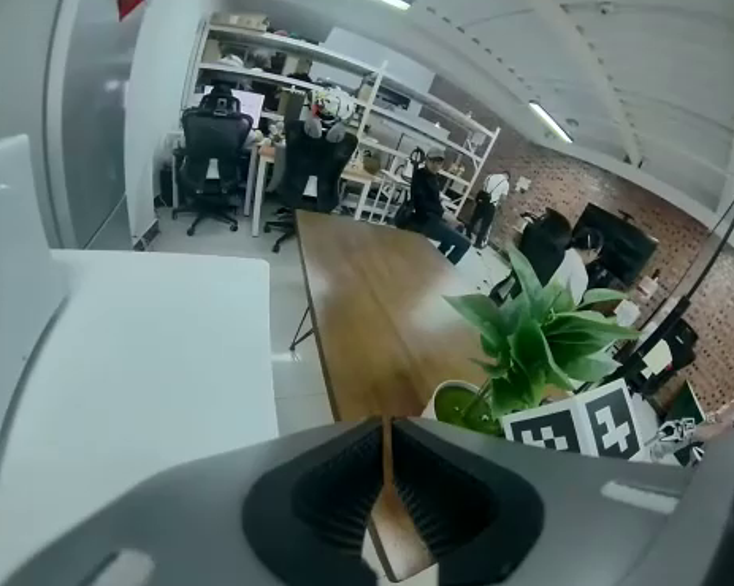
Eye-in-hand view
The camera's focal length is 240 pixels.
Comparing point (566, 175) and the brown wooden table seen at (359, 284), the smaller distance from the camera belongs to the brown wooden table seen at (359, 284).
The distance from the camera to point (273, 230) minus the distance to point (290, 300) comes out to 65 cm.
The front-to-back separation from point (278, 167) back to point (230, 227) is 38 cm.
Looking through the camera, point (582, 241) is about 125 cm away.
Looking through the camera, point (409, 344) is about 46 cm away.
The direct distance between the brown wooden table seen at (359, 284) and point (409, 344) works out to 20 cm.
